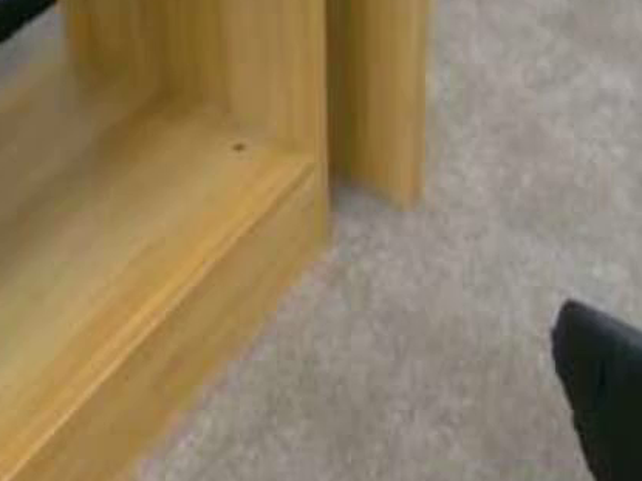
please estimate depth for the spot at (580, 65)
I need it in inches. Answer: Roughly 43.4 in
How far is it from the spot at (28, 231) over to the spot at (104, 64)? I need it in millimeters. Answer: Roughly 246 mm
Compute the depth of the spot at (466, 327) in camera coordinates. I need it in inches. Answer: Roughly 30.5 in
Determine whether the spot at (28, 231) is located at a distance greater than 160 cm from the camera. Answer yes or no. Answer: No
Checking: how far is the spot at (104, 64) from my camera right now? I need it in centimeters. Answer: Roughly 87.5 cm
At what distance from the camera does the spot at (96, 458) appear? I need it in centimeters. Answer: Roughly 57.9 cm
